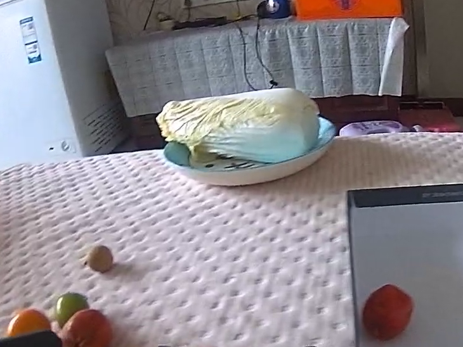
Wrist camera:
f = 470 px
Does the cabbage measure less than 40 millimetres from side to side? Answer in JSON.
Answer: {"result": false}
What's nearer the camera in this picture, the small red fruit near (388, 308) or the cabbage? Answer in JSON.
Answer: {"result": "small red fruit"}
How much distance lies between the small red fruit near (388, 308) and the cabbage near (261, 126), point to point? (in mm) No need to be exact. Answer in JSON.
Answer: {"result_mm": 291}
